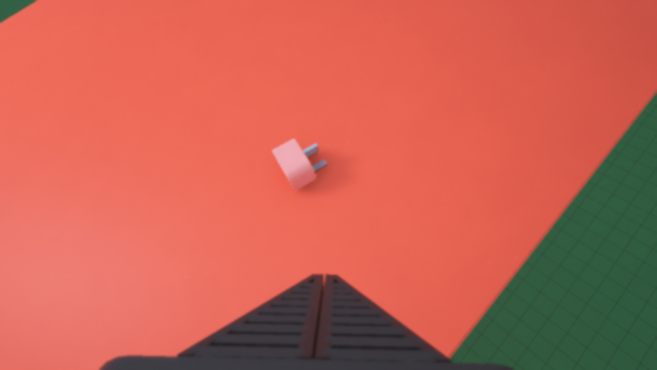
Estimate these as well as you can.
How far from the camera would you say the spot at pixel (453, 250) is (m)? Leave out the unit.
0.31
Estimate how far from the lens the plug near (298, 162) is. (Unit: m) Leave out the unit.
0.34
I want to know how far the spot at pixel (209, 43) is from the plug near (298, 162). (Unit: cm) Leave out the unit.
31
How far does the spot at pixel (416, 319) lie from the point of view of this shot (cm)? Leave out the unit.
28
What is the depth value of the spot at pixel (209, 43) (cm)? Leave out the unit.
53
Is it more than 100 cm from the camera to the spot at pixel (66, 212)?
no
